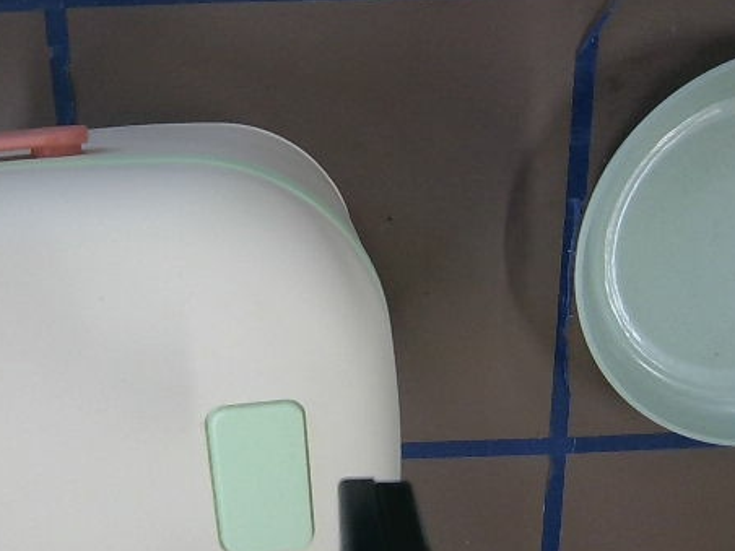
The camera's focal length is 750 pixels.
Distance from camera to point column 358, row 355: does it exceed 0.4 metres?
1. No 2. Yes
1. No
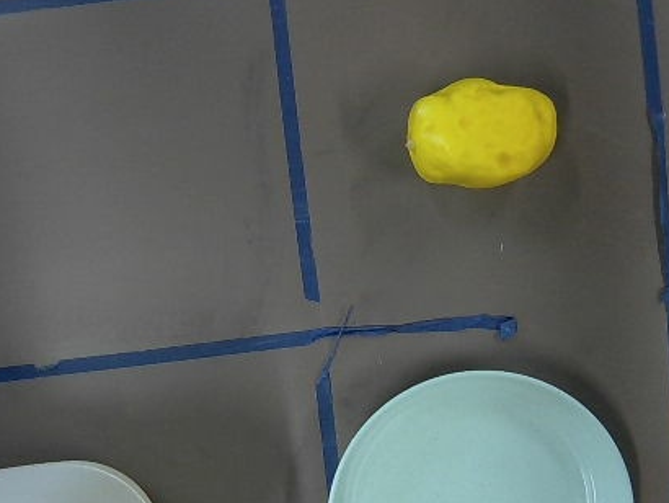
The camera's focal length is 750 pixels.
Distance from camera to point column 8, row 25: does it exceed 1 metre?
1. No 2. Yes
1. No
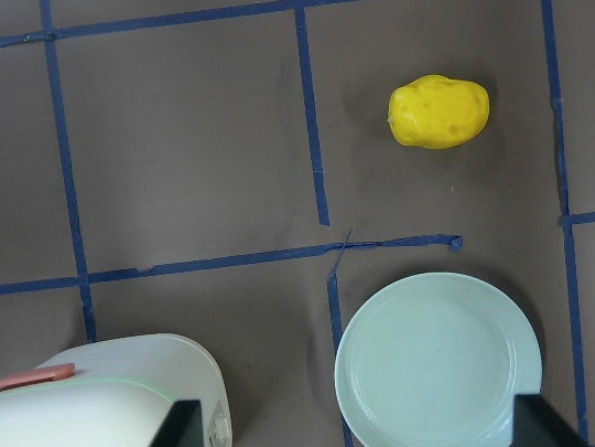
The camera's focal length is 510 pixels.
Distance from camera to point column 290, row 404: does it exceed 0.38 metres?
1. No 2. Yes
2. Yes
